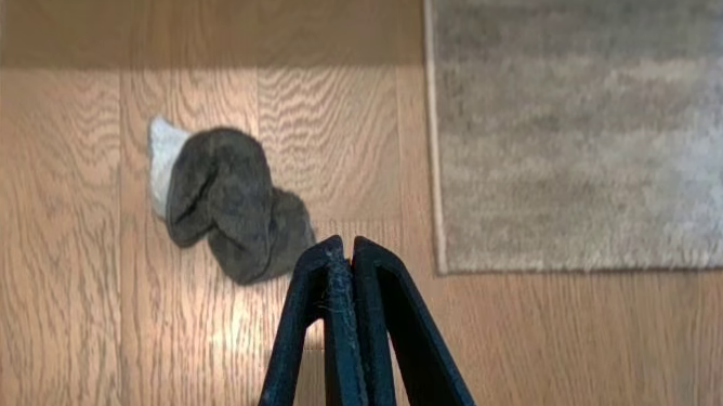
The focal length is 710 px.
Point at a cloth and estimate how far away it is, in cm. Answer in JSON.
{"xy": [228, 203], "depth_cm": 56.5}
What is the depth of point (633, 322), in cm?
63.7
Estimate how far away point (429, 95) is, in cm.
64.3
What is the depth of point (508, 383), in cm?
63.3
